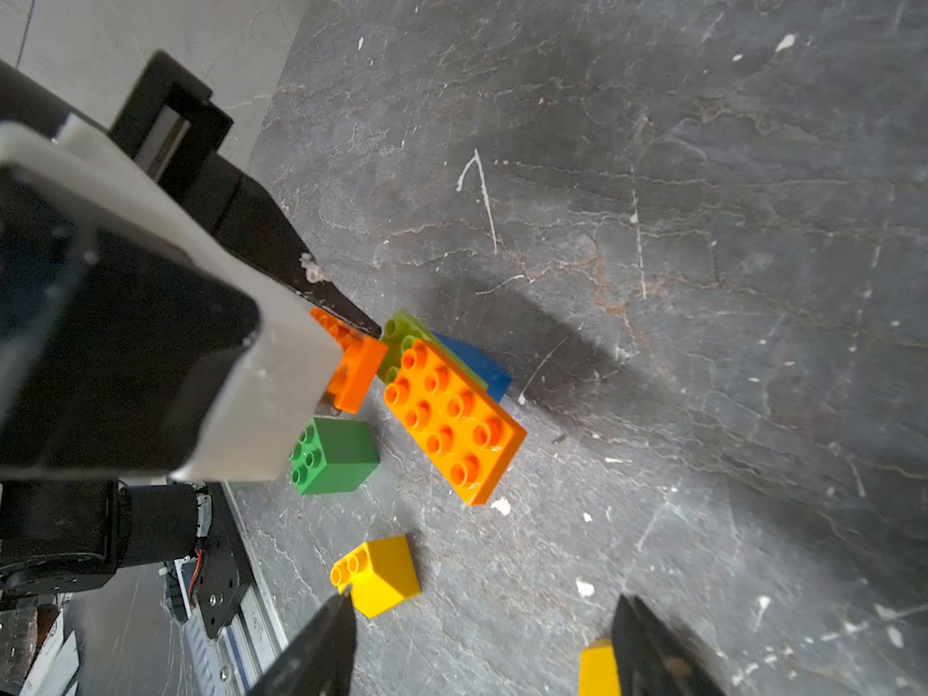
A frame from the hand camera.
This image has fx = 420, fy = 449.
Along the approach axis only, how far from the fingertips to the yellow brick at (376, 568) in metres? Answer in JSON. -> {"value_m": 0.094}
Give the lateral move that would center the gripper on the orange brick at (468, 435). I need it in metres. Answer in JSON. Positive means right. -> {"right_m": -0.009}
how far in front of the tool tip is the orange brick at (468, 435), along the approach
I need it in metres. Answer in JSON. -> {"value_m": 0.068}
how far do I still have to push forward to be even with the green lego brick at (334, 456)
I need it in metres. Answer in JSON. -> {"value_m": 0.139}
What side-to-side motion aligns the claw with the green lego brick at (334, 456) in metres? Answer in JSON. Positive means right. -> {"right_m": -0.093}
How far must I translate sideways so my jaws align with the yellow brick at (376, 568) in metres? Answer in JSON. Positive means right. -> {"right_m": -0.061}
